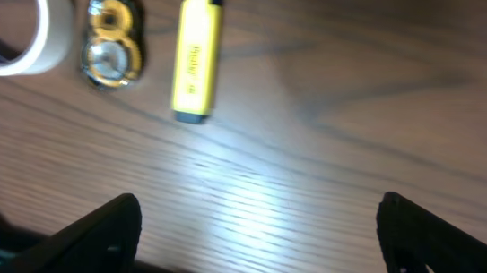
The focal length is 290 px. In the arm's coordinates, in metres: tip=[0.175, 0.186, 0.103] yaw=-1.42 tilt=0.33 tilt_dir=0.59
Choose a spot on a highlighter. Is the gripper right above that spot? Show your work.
Highlighter: at (196, 40)
Going straight down, the gripper lands at: (280, 137)
Gap right in the image ≈ -0.057 m
Gap up in the image ≈ 0.068 m
Image right, in the arm's axes = (cos(yaw), sin(yaw)) = (cos(-1.42), sin(-1.42)) = (0.150, -0.989)
Image up, in the arm's axes = (-sin(yaw), cos(yaw)) = (0.989, 0.150)
Move = gap right × image right + gap up × image up = -0.057 × (0.150, -0.989) + 0.068 × (0.989, 0.150) = (0.059, 0.067) m
New position = tip + move = (0.175, 0.186) + (0.059, 0.067) = (0.234, 0.253) m
Length of the move = √(0.059² + 0.067²) = 0.089 m
Lined up (within 0.02 m)? 0.089 ≥ 0.02, so no
